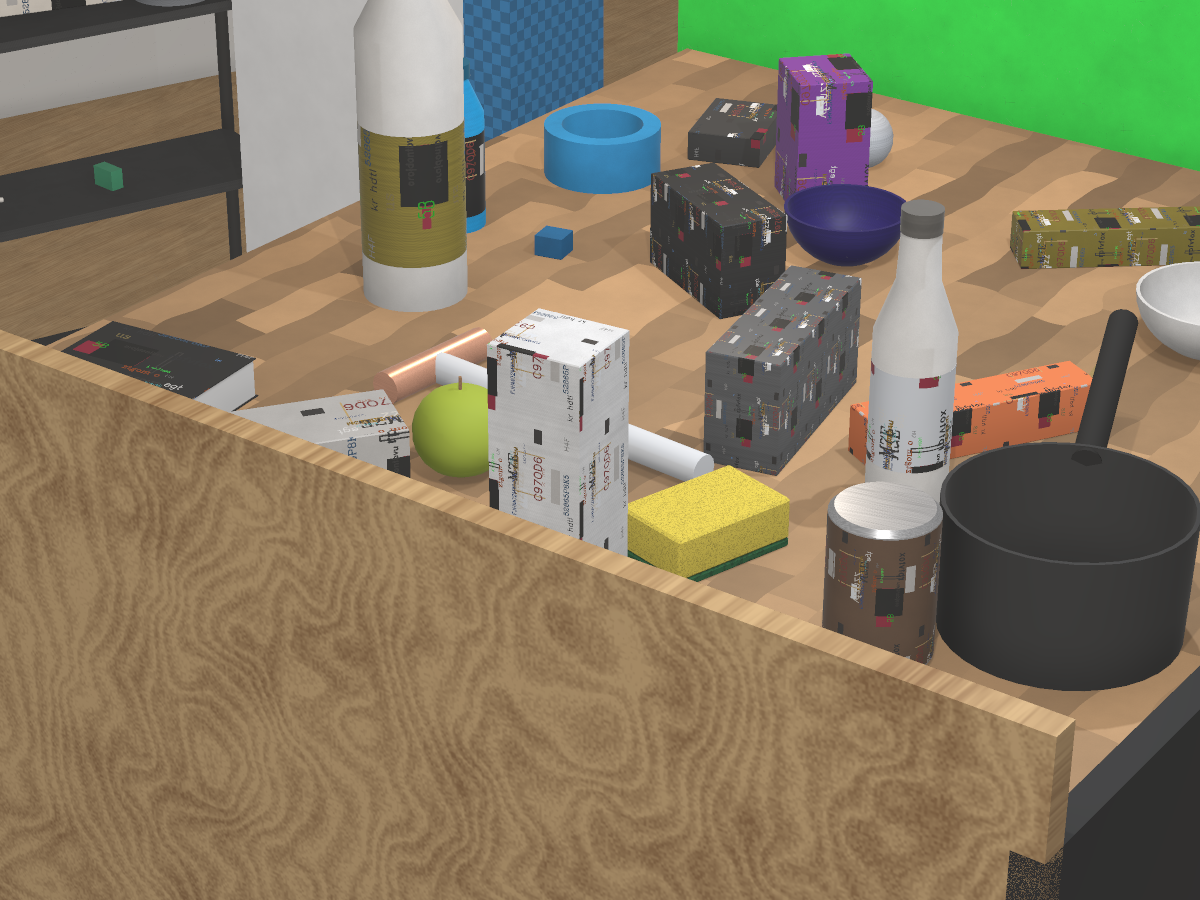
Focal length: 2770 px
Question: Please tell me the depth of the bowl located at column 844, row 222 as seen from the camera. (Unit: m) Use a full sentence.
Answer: From the viewpoint of this photo, the bowl located at column 844, row 222 is 2.44 m away.

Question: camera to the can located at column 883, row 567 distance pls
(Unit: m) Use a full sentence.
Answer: In this image, the depth of the can located at column 883, row 567 is roughly 1.76 m.

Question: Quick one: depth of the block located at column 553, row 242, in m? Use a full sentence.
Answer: The camera is separated from the block located at column 553, row 242 by 2.40 m.

